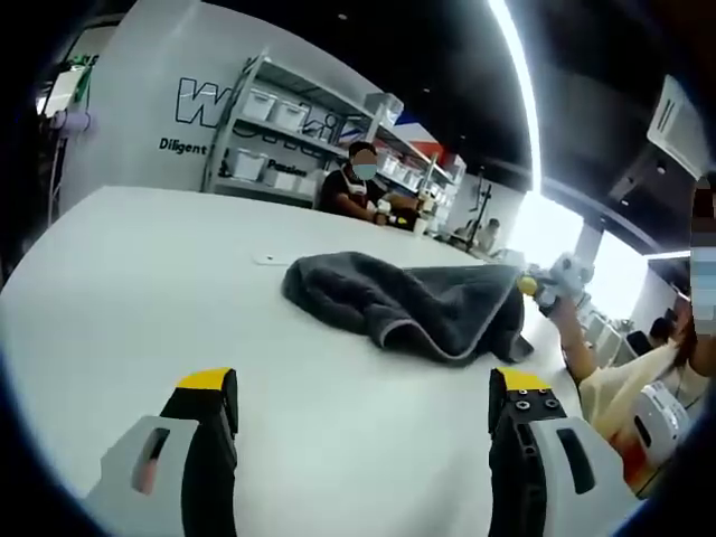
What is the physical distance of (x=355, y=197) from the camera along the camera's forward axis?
5.682 feet

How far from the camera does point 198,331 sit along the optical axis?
176 mm

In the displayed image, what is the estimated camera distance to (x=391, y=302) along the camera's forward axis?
0.291 metres

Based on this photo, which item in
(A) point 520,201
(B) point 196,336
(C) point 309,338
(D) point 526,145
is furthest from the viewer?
(A) point 520,201

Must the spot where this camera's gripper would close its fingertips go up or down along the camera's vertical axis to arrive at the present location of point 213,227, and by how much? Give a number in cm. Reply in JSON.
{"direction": "up", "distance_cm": 13.8}

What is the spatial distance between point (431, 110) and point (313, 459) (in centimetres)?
424.0

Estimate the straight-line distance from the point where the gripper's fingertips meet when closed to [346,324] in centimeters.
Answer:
15.7

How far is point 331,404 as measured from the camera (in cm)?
16.7

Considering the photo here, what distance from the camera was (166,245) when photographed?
0.929 feet

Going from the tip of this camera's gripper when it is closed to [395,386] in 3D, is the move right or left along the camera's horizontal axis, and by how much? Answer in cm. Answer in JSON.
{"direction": "right", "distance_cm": 3.5}

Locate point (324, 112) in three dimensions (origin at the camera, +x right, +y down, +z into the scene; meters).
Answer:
(-0.469, -1.983, 2.514)

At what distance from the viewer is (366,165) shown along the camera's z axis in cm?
175.7

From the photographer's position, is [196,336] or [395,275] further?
[395,275]

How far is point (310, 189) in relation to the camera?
91.89 inches

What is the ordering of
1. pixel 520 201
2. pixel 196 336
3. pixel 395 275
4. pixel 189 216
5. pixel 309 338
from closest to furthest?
pixel 196 336 < pixel 309 338 < pixel 395 275 < pixel 189 216 < pixel 520 201

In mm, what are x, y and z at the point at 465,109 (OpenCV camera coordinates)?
(1571, -2411, 2731)

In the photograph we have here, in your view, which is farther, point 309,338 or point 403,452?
point 309,338

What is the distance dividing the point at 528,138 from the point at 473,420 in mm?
4256

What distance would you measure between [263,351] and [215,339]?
0.047 meters

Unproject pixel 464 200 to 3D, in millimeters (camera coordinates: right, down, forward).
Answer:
(2547, -1681, 5317)

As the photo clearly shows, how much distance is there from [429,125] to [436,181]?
1.254 m

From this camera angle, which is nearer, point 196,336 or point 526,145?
point 196,336

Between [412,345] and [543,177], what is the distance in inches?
212.17

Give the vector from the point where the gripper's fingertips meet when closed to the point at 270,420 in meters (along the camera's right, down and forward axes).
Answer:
(-0.061, 0.055, 0.008)

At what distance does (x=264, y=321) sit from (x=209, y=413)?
17.8 centimetres

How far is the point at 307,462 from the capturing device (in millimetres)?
110

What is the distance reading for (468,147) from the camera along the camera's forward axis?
13.520 ft
